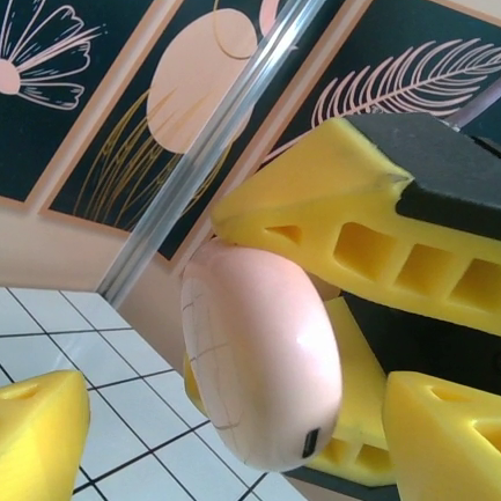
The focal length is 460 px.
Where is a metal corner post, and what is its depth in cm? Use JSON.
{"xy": [210, 142], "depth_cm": 82.6}
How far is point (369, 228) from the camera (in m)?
0.083
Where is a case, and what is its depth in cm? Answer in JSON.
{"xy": [260, 368], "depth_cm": 8.1}
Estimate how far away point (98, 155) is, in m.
0.663
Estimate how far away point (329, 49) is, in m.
0.792
